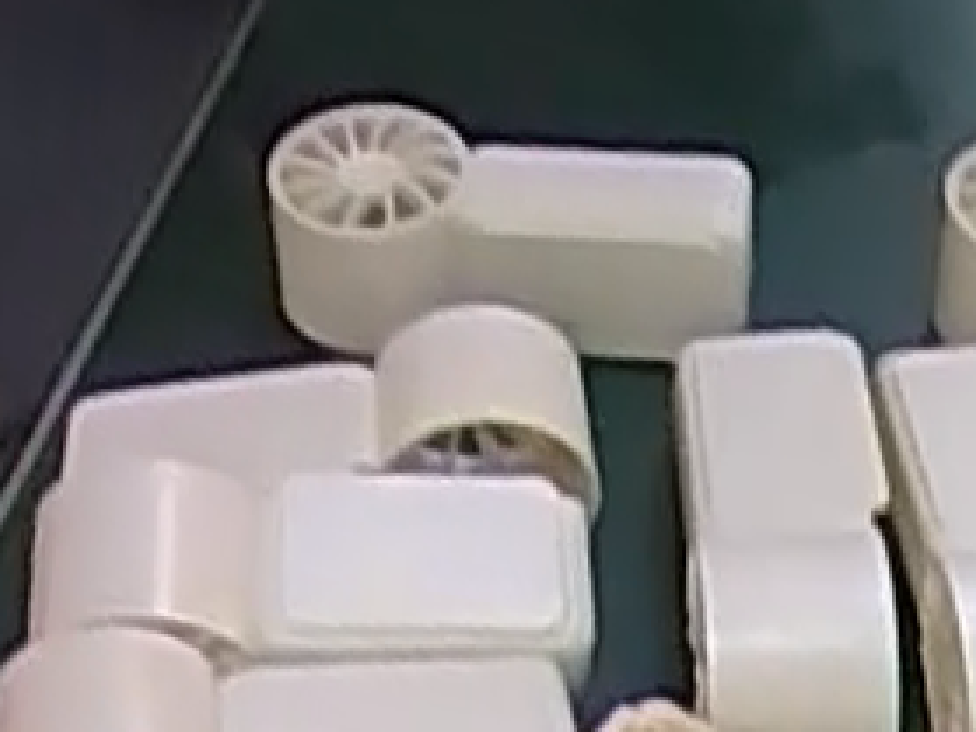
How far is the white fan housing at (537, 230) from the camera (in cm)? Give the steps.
Edges: (269, 226), (753, 232)
Real size ≈ 9.0 cm
Size in the image = √((753 − 269)² + (232 − 226)²) = 484 px
Focal length ≈ 2620 px
Depth = focal length × real size ÷ size in the image = 2620 × 9.0 ÷ 484 = 48.7 cm
